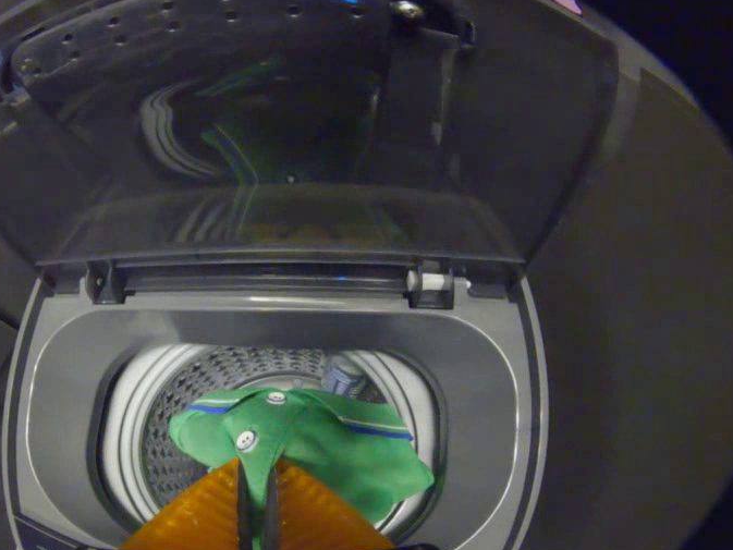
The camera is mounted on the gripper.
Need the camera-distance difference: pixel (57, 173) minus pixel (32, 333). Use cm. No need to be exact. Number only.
-3

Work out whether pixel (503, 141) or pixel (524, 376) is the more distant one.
pixel (524, 376)

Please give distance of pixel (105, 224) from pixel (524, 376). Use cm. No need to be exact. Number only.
28

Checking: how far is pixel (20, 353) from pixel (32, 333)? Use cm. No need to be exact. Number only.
2

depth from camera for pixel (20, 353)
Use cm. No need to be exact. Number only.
14

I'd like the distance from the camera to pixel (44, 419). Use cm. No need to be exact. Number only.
14

